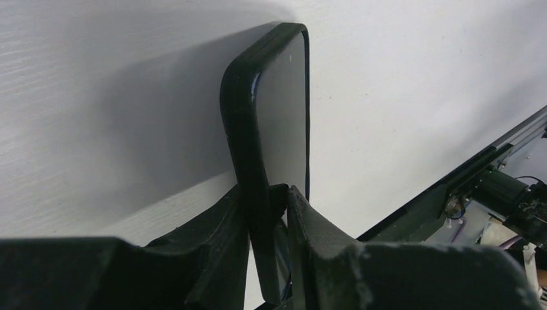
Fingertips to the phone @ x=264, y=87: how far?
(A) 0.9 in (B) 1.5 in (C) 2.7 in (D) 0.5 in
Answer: C
